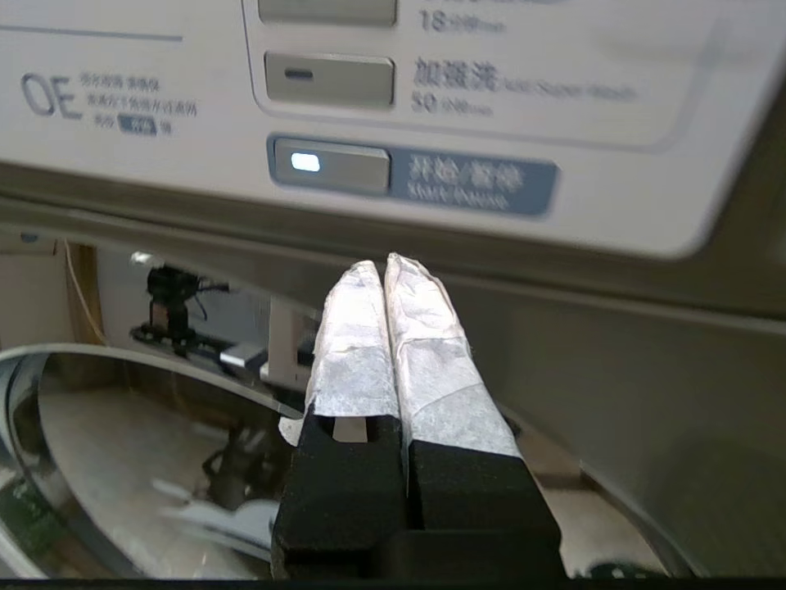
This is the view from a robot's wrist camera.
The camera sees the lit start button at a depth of 5.2 in.
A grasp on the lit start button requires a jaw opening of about 0.5 in.
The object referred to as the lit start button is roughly 1.2 in long.
